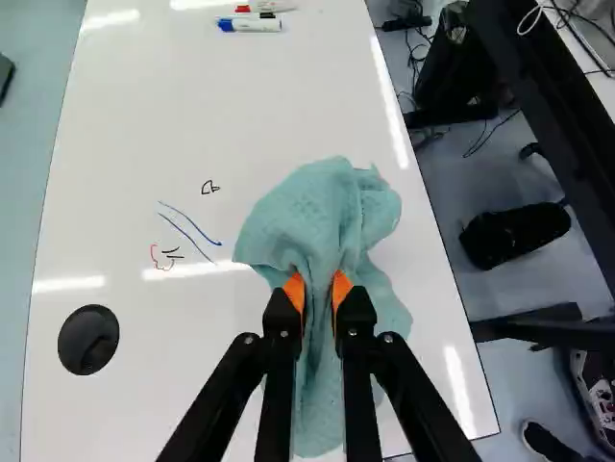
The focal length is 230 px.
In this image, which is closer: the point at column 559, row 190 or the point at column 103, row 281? The point at column 103, row 281.
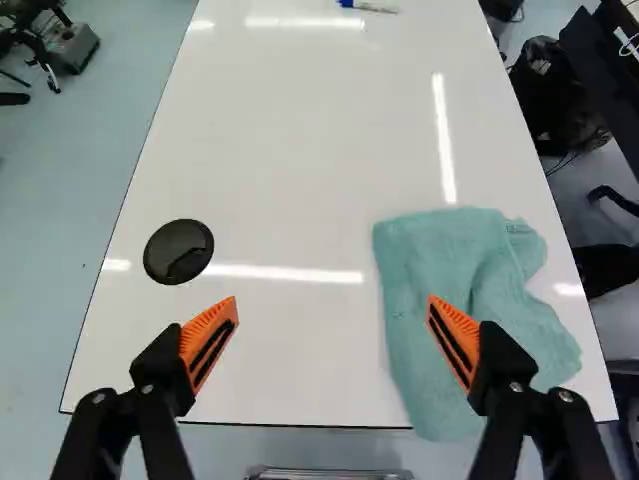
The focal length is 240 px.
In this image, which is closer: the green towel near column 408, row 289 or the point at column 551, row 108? The green towel near column 408, row 289.
